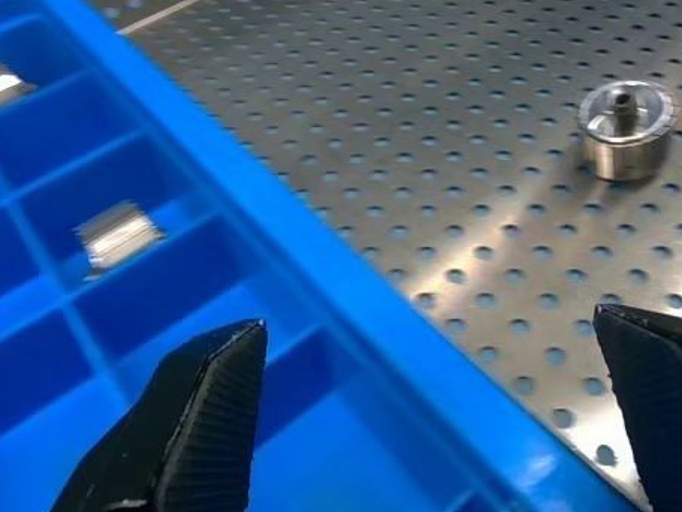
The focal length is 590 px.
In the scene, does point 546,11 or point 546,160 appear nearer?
point 546,160

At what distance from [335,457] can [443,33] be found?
0.252 metres

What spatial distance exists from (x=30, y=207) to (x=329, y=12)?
0.746 ft

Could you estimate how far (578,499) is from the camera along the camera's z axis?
0.336ft

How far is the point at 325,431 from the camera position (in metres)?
0.182

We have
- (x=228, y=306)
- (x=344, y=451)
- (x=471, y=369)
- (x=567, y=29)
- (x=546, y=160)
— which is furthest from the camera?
(x=567, y=29)

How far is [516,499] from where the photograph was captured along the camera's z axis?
107 mm

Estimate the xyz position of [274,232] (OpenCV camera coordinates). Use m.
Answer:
(-0.017, -0.006, 0.155)

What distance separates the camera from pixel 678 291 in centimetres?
21.1

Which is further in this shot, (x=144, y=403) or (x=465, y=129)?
(x=465, y=129)

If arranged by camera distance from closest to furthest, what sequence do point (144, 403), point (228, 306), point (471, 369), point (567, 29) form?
1. point (144, 403)
2. point (471, 369)
3. point (228, 306)
4. point (567, 29)

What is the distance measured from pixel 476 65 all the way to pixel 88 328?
0.230 meters

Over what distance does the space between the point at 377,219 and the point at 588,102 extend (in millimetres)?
106

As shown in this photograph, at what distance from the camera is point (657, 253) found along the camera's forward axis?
0.224 m

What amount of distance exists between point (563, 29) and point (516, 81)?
5.1 centimetres

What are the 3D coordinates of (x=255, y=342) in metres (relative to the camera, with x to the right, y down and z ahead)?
(-0.014, 0.015, 0.102)

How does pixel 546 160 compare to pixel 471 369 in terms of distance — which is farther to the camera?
pixel 546 160

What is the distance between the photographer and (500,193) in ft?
0.834

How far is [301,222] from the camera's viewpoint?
0.156 meters

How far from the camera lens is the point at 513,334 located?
211 mm

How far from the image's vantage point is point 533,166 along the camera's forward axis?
260mm

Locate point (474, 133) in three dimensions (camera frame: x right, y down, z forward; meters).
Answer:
(0.064, -0.058, 0.279)

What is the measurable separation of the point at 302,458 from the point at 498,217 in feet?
0.421
